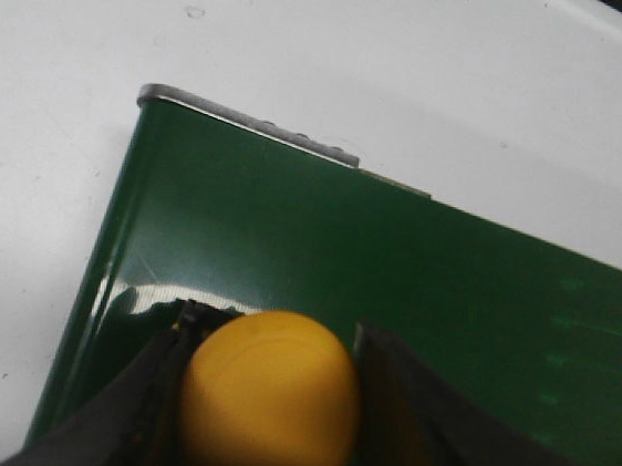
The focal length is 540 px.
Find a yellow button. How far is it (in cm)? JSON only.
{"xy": [270, 393], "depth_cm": 10.8}
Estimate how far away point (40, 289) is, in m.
0.229
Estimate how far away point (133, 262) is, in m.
0.175
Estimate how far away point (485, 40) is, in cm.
31.1
